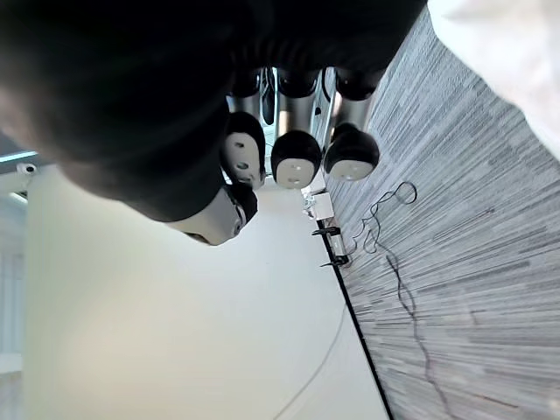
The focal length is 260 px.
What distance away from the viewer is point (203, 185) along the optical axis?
0.072m

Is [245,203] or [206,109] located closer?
[206,109]

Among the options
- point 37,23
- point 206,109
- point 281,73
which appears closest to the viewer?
point 37,23

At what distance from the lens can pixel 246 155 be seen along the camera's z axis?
9.8 centimetres

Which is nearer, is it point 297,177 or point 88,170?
point 88,170

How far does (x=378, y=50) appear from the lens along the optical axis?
6.8cm

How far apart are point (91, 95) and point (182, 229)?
0.152ft

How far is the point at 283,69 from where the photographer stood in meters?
0.081

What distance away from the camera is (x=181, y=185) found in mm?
66

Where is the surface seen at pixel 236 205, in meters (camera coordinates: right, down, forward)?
(-0.014, -0.006, 0.100)

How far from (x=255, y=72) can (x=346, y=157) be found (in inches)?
1.79

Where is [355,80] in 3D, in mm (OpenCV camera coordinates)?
(28, -47, 89)

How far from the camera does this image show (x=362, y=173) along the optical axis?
0.364 feet

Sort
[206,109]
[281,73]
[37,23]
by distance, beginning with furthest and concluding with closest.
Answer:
[281,73], [206,109], [37,23]

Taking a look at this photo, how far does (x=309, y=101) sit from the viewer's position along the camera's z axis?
0.105m

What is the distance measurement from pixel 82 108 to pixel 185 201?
32 millimetres

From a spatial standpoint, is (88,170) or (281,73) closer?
(88,170)

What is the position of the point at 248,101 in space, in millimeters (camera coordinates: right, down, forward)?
(-9, -45, 99)

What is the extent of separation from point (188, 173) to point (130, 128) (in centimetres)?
1.7

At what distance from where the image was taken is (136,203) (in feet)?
0.220

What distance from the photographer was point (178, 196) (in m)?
0.069

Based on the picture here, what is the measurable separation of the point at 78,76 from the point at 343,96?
0.084 m
